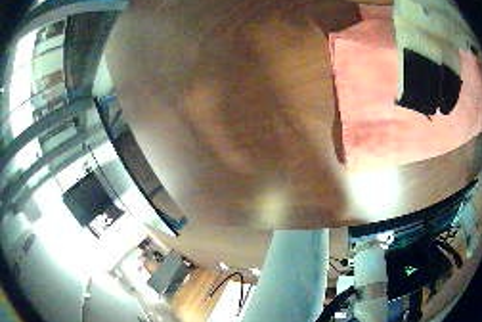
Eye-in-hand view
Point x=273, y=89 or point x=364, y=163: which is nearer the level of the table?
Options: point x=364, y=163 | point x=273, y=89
point x=273, y=89
